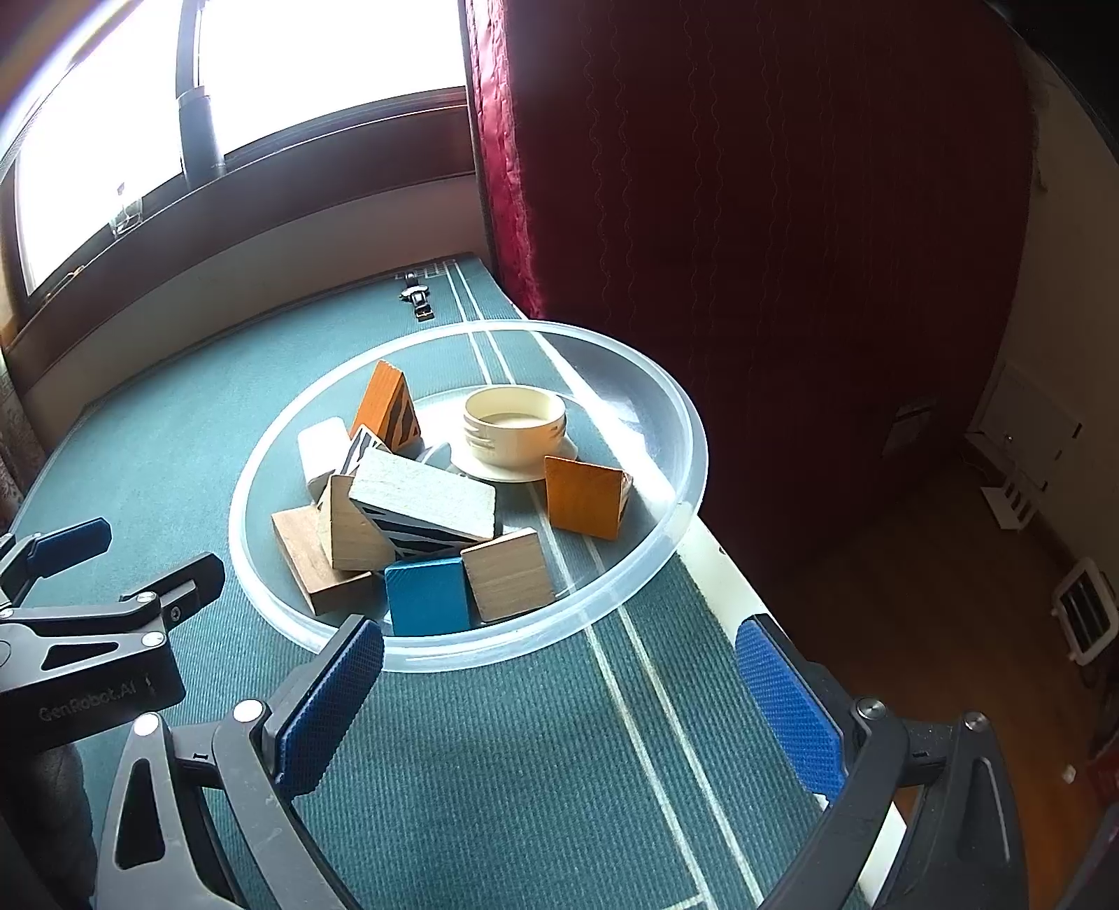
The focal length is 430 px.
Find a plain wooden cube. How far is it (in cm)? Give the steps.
Position in the image: (506, 573)
Edge pixels: (470, 587), (546, 564)
Apparent size = √((546 − 470)² + (587 − 564)²) = 79 px
Actual size ≈ 3.0 cm
Depth = focal length × actual size ÷ apparent size = 430 × 3.0 ÷ 79 = 16.3 cm
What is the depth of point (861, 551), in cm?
87.3
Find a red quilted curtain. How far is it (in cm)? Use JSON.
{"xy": [699, 175], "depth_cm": 31.4}
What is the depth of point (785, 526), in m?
0.745
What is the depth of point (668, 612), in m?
0.158
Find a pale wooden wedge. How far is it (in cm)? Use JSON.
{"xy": [349, 531], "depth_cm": 15.6}
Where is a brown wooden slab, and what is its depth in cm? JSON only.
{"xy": [307, 560], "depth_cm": 15.3}
